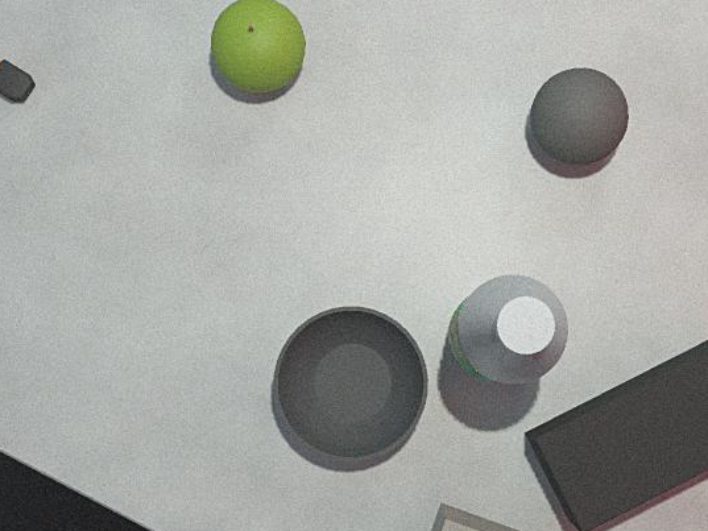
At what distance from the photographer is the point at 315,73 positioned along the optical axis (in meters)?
0.72

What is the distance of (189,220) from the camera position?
0.71m

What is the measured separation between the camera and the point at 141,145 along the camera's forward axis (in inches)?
28.31

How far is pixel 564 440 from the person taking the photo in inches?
24.92

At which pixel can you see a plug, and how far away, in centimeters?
[5,78], 71.5 centimeters

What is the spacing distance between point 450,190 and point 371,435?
0.18 m

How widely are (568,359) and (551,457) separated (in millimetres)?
86

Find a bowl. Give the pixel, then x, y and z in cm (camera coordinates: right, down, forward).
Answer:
(351, 384), at (-0.2, 8.3, 69.1)

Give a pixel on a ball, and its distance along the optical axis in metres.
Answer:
(579,116), 0.641 metres

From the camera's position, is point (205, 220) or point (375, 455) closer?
point (375, 455)

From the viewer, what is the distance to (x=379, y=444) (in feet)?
2.19

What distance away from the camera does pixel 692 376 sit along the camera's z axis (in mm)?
633

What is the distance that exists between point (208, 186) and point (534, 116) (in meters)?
0.24

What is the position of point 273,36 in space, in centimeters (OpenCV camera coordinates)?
(-5.4, -15.3, 66.3)

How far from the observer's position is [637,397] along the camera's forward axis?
63.3 centimetres

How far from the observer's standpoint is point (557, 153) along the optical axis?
663 millimetres

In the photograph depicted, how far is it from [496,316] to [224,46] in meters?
0.28

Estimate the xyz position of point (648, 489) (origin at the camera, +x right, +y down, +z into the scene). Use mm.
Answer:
(189, 144, 627)
